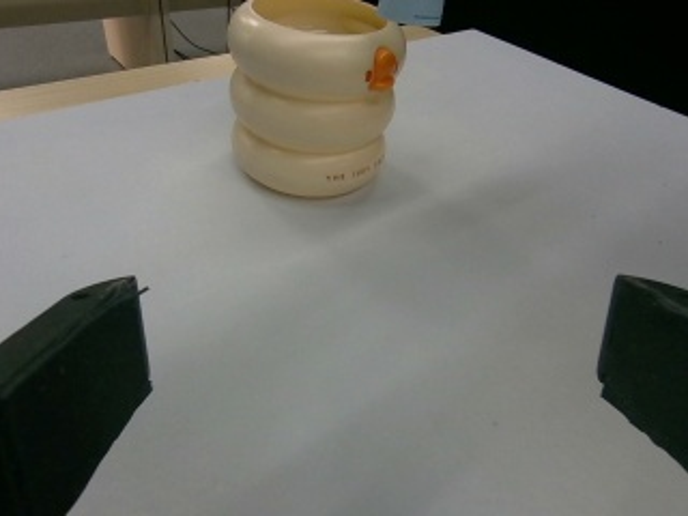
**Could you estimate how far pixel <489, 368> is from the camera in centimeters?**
22.4 centimetres

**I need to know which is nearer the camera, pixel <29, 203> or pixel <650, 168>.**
Pixel <29, 203>

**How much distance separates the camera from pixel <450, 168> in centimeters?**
35.3 centimetres

